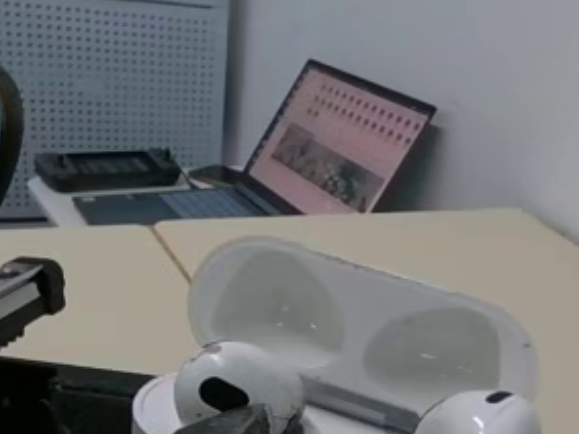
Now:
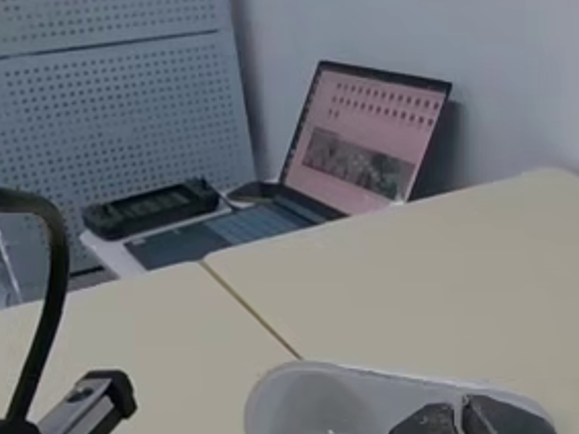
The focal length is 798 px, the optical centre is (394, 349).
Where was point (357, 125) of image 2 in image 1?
[333, 130]
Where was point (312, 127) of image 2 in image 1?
[288, 122]
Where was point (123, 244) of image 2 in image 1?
[72, 198]
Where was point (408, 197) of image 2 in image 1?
[370, 210]
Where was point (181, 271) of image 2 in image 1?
[125, 231]
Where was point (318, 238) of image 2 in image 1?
[273, 228]
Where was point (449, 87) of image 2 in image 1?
[433, 110]
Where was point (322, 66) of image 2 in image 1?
[310, 65]
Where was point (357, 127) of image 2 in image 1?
[333, 132]
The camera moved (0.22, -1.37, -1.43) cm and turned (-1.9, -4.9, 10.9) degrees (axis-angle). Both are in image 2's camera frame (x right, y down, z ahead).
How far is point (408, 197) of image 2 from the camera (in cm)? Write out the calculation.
In image 1: (370, 210)
Lens distortion: small
Without the rotation = (370, 210) rotated by (1.9, 4.9, -10.9) degrees = (409, 183)
Shift in y = 183 − 197 = -14 px
Pixels from centre = 183 − 349 = -166 px
Depth = (focal length × move down − pixels from centre × move ahead) ÷ shift = (798 × (-1.37) − (-166) × (-1.43)) ÷ (-14) = (-1093.26 − 237.38) ÷ (-14) = -1330.64 ÷ (-14) = 95.0 cm
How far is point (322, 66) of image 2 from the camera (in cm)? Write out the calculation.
In image 1: (310, 65)
Lens distortion: small
Without the rotation = (310, 65) rotated by (1.9, 4.9, -10.9) degrees = (323, 52)
Shift in y = 52 − 66 = -14 px
Pixels from centre = 52 − 349 = -297 px
Depth = (focal length × move down − pixels from centre × move ahead) ÷ shift = (798 × (-1.37) − (-297) × (-1.43)) ÷ (-14) = (-1093.26 − 424.71) ÷ (-14) = -1517.97 ÷ (-14) = 108.4 cm
